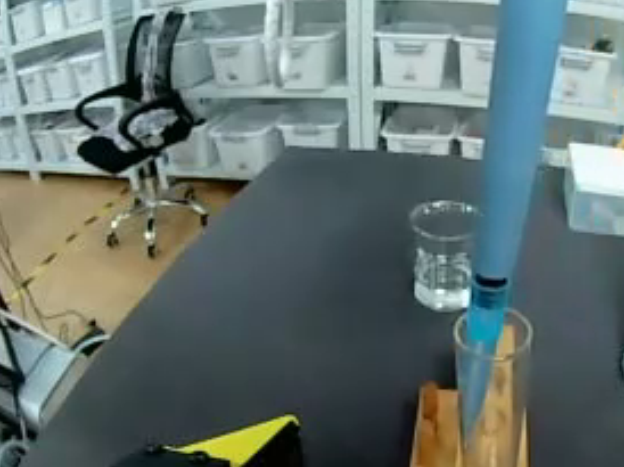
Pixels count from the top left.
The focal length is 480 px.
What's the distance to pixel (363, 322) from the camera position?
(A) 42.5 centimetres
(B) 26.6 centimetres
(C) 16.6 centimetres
(A) 42.5 centimetres
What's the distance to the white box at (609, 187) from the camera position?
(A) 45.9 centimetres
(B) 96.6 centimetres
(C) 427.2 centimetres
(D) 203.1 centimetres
(A) 45.9 centimetres
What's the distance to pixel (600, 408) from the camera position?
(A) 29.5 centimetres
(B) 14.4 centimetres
(A) 29.5 centimetres
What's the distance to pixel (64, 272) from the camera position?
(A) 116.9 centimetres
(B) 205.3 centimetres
(B) 205.3 centimetres
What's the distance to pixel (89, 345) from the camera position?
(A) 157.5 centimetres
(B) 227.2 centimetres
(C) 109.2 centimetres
(A) 157.5 centimetres
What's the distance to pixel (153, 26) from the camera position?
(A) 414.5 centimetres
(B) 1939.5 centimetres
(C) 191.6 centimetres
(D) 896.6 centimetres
(C) 191.6 centimetres
